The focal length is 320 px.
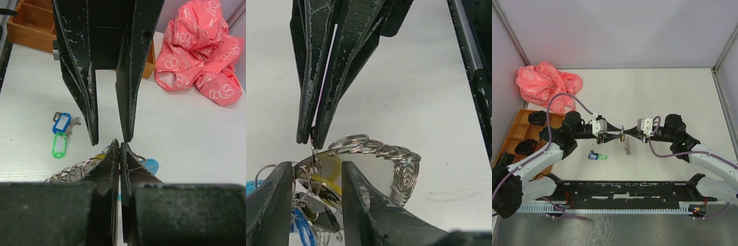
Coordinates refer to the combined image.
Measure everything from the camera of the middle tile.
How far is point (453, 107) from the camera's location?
41.3 centimetres

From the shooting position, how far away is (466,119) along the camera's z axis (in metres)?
0.40

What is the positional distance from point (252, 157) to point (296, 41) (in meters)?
0.25

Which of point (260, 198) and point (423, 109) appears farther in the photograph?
point (423, 109)

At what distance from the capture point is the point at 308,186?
163 mm

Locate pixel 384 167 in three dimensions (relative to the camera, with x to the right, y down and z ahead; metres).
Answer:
(0.007, 0.023, 0.168)

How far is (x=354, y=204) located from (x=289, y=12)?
52.7 cm

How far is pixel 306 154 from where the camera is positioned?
38.5cm

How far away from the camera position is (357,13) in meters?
0.13

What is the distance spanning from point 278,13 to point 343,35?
0.48m

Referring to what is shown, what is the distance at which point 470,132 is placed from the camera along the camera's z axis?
39.0 cm

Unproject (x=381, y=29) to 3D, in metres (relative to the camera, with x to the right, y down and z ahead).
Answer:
(0.006, -0.050, 0.176)

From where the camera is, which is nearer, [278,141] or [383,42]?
[278,141]

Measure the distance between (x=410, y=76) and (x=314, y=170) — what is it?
12.19 inches

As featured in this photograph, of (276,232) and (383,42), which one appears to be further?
(383,42)

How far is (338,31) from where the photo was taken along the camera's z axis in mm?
130

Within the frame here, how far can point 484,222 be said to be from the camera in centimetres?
32.9
